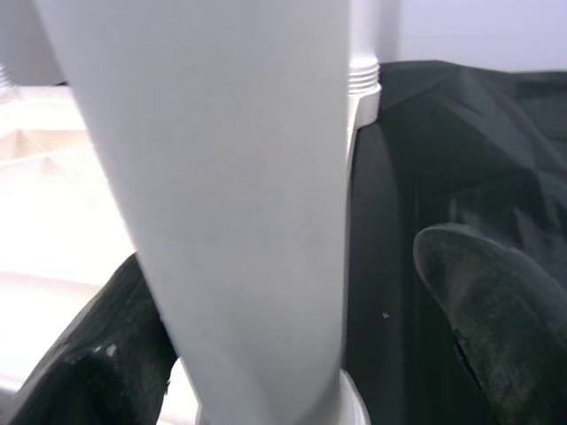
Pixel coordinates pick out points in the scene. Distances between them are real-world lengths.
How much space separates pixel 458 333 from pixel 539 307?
0.063 ft

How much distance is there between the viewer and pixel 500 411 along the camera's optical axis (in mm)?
64

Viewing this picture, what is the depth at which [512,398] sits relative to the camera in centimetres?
6.2

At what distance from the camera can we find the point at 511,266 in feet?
0.224

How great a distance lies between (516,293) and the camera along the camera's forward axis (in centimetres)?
6.4

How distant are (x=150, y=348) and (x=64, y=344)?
0.014 metres

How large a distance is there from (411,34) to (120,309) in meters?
0.526

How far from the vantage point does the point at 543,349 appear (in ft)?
0.188

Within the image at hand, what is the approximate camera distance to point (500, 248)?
0.082 m

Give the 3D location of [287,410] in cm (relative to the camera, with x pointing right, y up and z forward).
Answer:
(0.1, -4.1, 7.2)

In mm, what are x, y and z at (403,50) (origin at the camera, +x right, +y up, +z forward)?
(164, 219, 491)

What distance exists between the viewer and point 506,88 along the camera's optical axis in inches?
18.01

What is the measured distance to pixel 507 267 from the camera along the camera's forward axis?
0.224 ft
